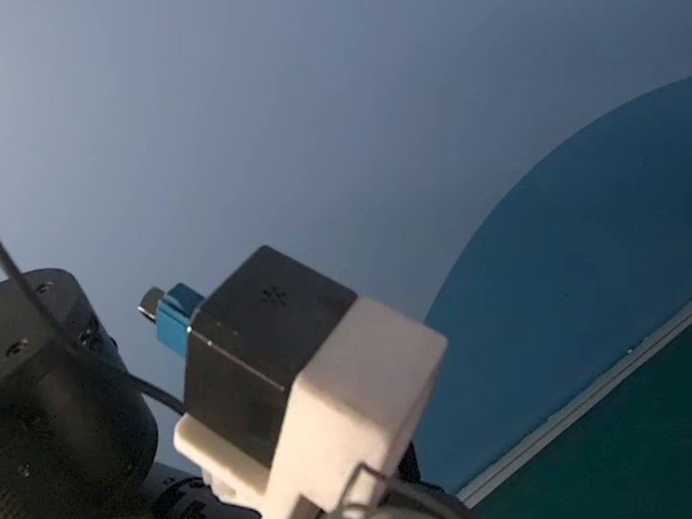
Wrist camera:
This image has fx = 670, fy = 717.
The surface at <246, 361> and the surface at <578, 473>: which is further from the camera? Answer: The surface at <578, 473>.
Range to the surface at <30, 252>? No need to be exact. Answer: 55 centimetres.
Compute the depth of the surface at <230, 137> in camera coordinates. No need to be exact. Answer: 56 centimetres.
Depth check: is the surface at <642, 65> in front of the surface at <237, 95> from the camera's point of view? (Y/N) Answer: N.
